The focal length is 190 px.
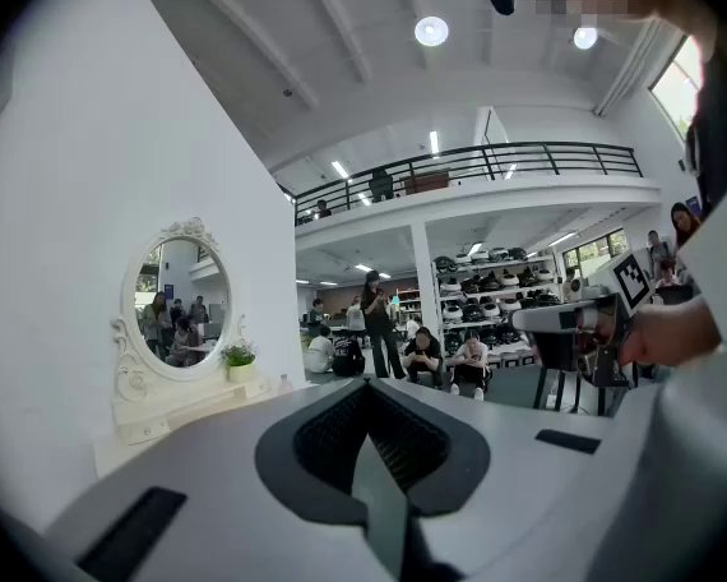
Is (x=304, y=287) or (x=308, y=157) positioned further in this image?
(x=304, y=287)

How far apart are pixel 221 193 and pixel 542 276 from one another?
3864 mm

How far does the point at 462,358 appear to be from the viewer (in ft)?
6.973

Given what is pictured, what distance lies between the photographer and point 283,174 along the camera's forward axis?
4.939 meters

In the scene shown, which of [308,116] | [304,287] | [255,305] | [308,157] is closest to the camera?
[255,305]

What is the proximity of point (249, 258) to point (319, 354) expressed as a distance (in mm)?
2581

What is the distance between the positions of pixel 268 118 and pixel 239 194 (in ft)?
14.813

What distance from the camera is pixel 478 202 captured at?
8.334 ft

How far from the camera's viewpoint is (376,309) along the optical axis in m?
2.688

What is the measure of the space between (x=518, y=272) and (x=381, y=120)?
13.550 ft

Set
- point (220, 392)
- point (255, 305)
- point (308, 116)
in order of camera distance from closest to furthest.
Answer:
point (220, 392) → point (255, 305) → point (308, 116)

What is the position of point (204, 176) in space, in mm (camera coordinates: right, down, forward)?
(-829, -579, 742)

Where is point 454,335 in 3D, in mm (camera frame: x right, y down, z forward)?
(1408, 695, 2774)

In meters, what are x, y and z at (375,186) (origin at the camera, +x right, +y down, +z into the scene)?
(0.225, -2.033, 3.453)

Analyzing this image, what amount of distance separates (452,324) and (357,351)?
1.627m

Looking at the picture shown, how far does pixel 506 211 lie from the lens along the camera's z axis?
2458mm

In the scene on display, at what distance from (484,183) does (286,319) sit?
3286mm

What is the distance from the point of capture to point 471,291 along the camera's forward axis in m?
2.651

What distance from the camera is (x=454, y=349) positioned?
2671mm

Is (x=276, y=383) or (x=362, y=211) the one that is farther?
(x=362, y=211)

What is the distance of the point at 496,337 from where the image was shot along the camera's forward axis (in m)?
2.537

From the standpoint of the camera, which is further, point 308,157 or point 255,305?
point 308,157

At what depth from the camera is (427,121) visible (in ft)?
11.599
